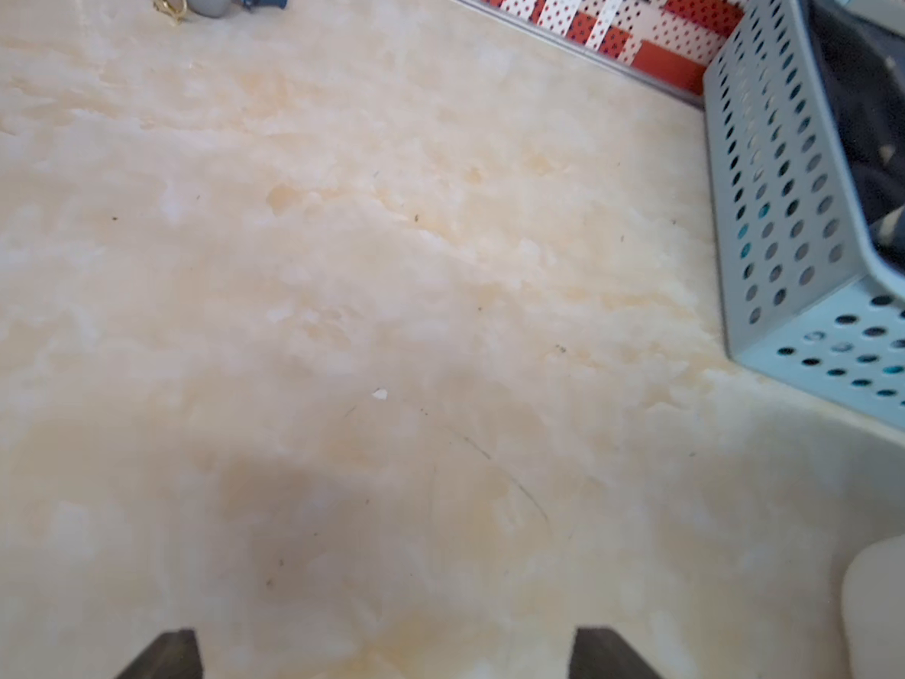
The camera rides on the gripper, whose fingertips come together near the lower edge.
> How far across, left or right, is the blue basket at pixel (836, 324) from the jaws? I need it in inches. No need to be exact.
8 inches right
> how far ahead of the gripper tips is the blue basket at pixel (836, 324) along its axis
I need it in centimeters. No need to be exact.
16 centimeters
